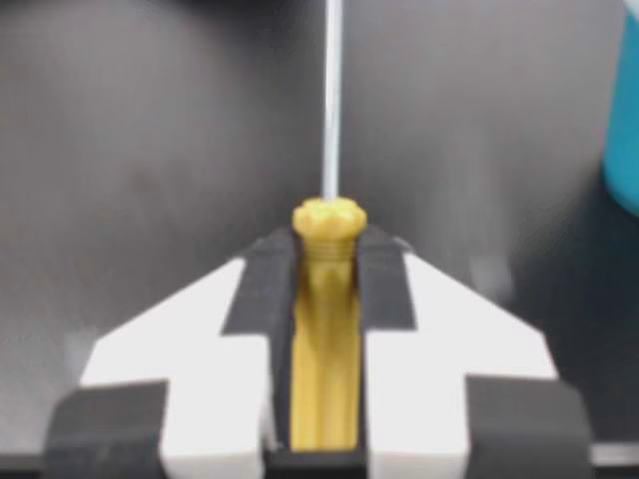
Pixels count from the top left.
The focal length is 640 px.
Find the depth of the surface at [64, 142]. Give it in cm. 42.0 centimeters.
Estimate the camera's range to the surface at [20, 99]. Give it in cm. 45.0 centimeters.
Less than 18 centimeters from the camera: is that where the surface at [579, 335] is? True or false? False.
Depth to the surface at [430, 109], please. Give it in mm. 395 millimeters.
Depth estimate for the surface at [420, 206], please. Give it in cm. 35.4 centimeters.
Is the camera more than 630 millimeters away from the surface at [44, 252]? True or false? False.
